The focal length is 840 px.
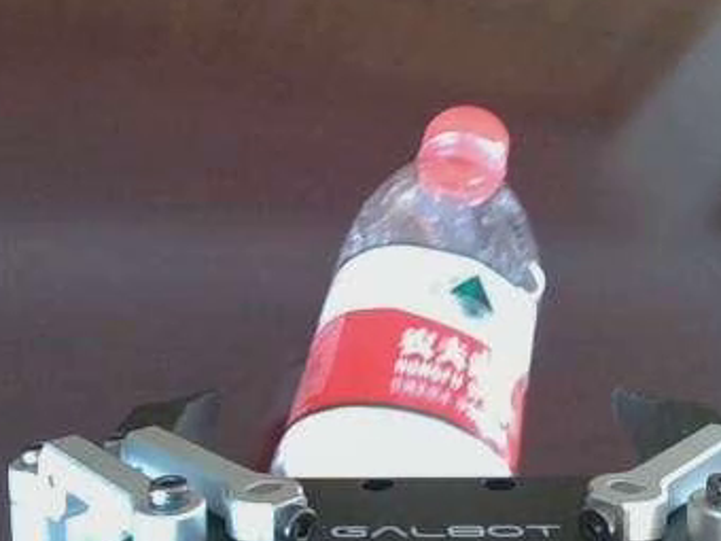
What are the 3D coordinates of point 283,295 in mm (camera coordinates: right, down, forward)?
(-27, 8, 289)

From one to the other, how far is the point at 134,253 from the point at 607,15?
0.329 meters

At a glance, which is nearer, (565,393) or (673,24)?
(565,393)

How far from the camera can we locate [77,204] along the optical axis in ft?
0.928

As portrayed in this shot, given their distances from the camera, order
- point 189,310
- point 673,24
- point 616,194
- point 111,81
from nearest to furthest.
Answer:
point 189,310 < point 111,81 < point 616,194 < point 673,24

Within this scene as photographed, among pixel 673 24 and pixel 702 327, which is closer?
pixel 702 327

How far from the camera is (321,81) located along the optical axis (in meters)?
0.361

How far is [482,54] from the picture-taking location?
41.4 centimetres

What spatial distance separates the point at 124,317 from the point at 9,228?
4.8cm

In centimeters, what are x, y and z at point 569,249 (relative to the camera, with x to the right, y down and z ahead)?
(8.8, -0.9, 35.0)

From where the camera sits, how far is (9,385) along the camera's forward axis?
0.241 metres

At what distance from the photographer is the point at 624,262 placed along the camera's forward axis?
357mm

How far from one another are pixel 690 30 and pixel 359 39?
0.236 meters

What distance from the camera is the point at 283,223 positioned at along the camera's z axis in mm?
308

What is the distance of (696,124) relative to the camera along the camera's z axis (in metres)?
0.439

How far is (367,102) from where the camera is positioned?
363 millimetres

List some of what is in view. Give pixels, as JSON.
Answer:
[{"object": "bottle", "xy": [427, 308]}]
